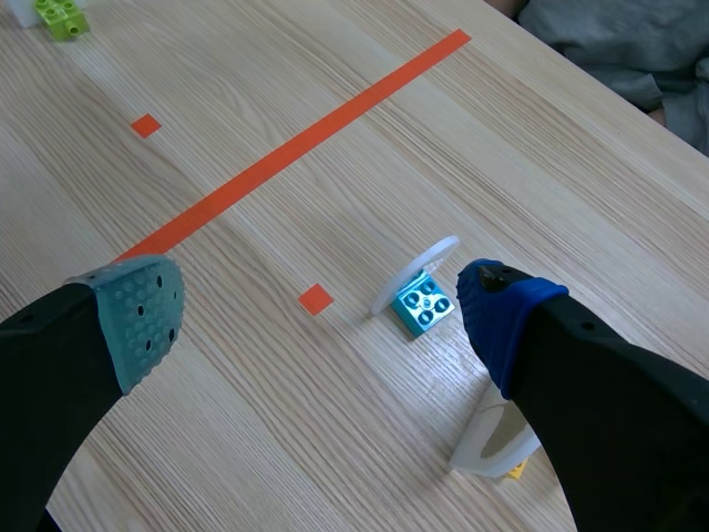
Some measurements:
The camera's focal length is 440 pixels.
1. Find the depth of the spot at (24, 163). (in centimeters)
It's roughly 34.6 cm from the lens.
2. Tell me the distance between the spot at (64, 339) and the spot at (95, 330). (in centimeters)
About 0.8 cm apart.
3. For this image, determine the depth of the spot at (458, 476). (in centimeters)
Close to 29.3 cm.
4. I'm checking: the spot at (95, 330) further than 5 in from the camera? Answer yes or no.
No.
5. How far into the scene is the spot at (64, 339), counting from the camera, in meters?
Approximately 0.082 m.
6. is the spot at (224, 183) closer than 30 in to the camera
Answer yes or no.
Yes.
